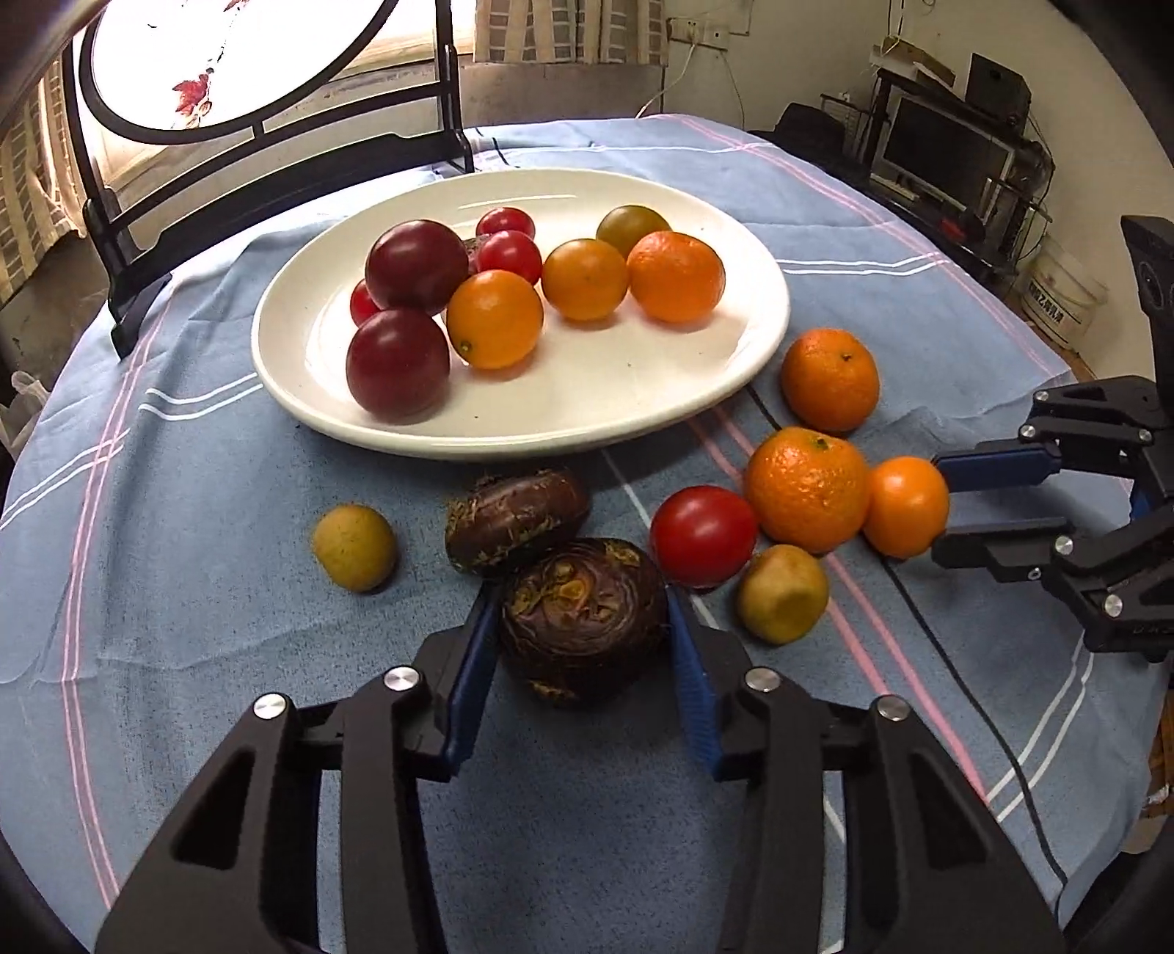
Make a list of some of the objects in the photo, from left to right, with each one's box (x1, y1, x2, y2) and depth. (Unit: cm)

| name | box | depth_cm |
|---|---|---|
| white oval plate | [252, 169, 790, 459] | 16.9 |
| small green-yellow fruit | [311, 503, 398, 593] | 11.5 |
| red cherry tomato | [346, 307, 451, 420] | 13.6 |
| red cherry tomato | [349, 280, 380, 325] | 16.6 |
| red cherry tomato | [475, 230, 543, 285] | 17.0 |
| red cherry tomato | [475, 207, 536, 238] | 20.8 |
| red cherry tomato | [650, 486, 758, 589] | 11.5 |
| small green-yellow fruit | [737, 545, 829, 645] | 10.8 |

